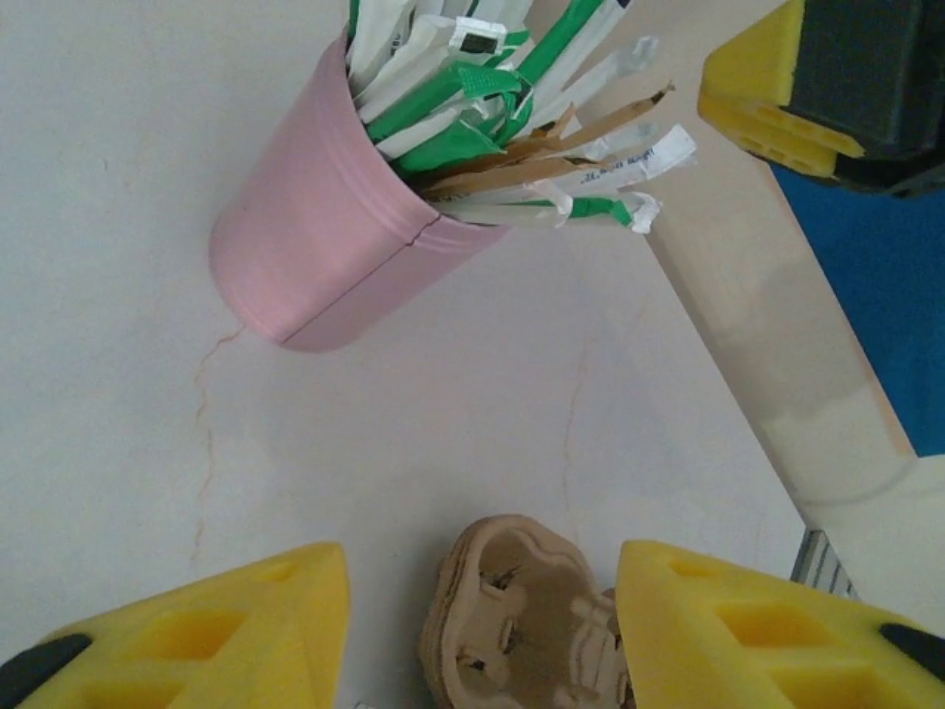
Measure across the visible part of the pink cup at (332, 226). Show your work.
Real size ≈ 9.0 cm
Opposite edges: (266, 150), (399, 304)
Size in the image = √((399 - 266)² + (304 - 150)²) = 203 px
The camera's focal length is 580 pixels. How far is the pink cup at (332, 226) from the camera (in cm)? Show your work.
Distance = focal length × real size / size in the image = 580 × 9.0 / 203 = 25.7 cm
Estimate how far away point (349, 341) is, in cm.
34.8
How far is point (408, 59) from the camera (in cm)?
16.4
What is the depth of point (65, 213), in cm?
27.4
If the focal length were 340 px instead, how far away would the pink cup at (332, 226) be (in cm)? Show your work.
Distance = focal length × real size / size in the image = 340 × 9.0 / 203 = 15.1 cm
